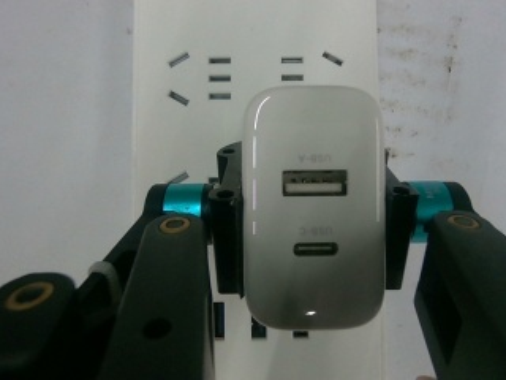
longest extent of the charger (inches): 2.5
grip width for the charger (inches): 1.4
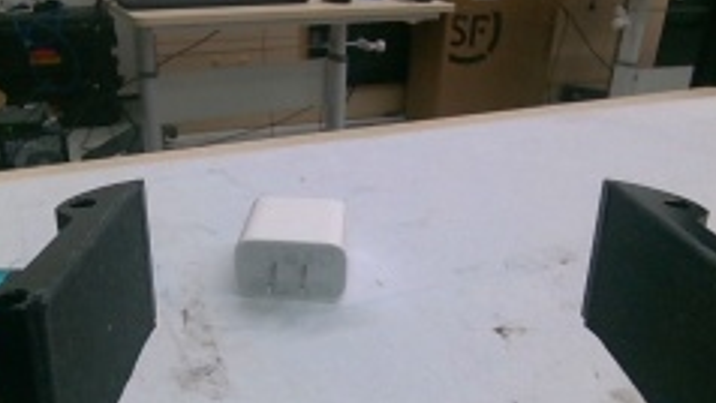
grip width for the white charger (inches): 1.8
